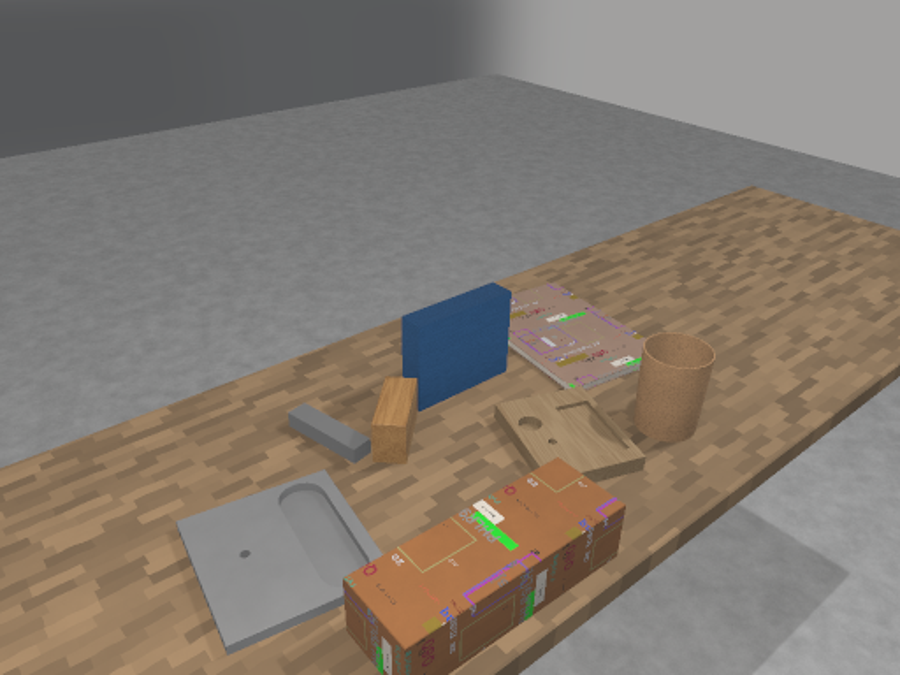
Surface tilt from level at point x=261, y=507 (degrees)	0 deg
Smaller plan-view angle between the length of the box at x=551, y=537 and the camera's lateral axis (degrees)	39 deg
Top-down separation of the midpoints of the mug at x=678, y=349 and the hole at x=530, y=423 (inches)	6.4 in
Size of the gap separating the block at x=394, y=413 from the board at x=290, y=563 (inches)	2.1 in
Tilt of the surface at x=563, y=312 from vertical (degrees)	90 deg
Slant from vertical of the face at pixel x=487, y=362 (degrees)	0 deg
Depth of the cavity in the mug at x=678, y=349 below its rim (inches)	3.9 in
